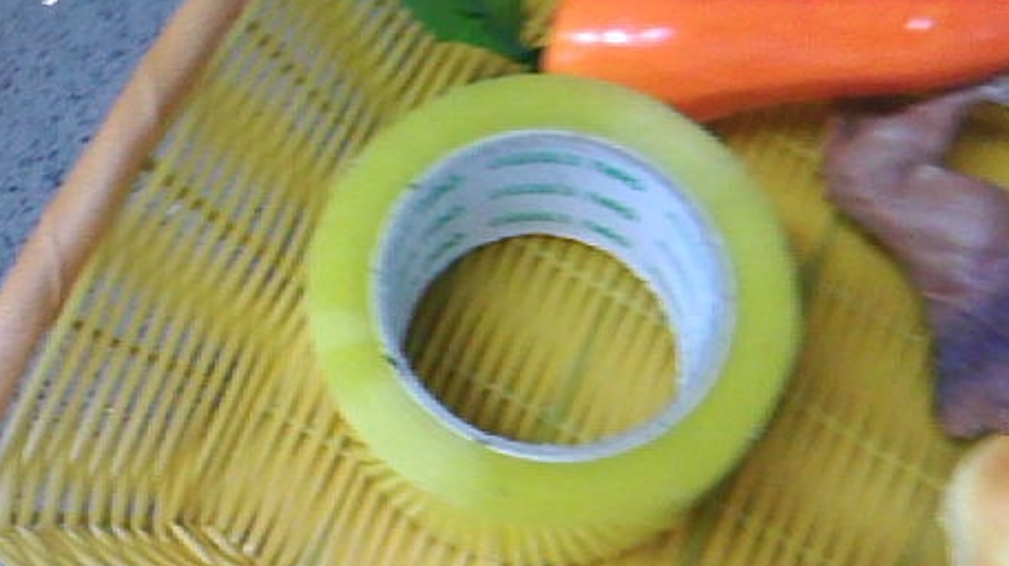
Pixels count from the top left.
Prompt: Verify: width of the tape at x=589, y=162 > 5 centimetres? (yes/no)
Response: yes

